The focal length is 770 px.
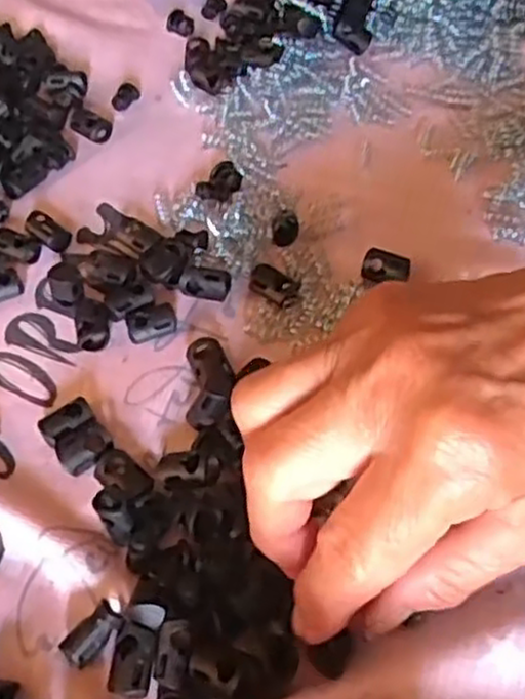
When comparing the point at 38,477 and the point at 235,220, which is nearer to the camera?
the point at 38,477

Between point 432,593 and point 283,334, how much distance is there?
0.121 m

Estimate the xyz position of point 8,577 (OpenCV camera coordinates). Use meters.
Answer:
(-0.085, 0.076, 0.256)

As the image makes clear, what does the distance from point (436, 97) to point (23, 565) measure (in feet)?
0.955

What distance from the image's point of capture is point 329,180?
1.172 ft

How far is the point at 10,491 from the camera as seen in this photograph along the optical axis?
27.0 cm

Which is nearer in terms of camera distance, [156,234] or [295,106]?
[156,234]

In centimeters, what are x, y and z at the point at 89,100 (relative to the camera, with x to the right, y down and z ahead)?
(-8.9, -12.8, 39.4)

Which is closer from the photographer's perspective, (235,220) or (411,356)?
(411,356)

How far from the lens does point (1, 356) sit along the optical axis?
0.307m

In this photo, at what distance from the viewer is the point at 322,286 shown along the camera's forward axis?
1.045 ft

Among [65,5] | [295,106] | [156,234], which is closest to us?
[156,234]

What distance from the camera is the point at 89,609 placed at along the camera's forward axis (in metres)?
0.247

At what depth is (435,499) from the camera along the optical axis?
19.0 centimetres

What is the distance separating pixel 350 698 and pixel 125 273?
0.606 feet

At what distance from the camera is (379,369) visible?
20.0 centimetres

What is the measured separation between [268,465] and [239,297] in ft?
0.405

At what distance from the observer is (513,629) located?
0.239 metres

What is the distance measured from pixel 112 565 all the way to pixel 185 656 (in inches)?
1.59

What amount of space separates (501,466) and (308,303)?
14.1 cm

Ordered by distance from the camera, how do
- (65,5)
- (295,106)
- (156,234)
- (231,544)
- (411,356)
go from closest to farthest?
(411,356) → (231,544) → (156,234) → (295,106) → (65,5)

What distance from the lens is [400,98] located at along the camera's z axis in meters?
0.387

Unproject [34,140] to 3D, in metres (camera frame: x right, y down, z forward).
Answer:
(-0.105, -0.096, 0.353)
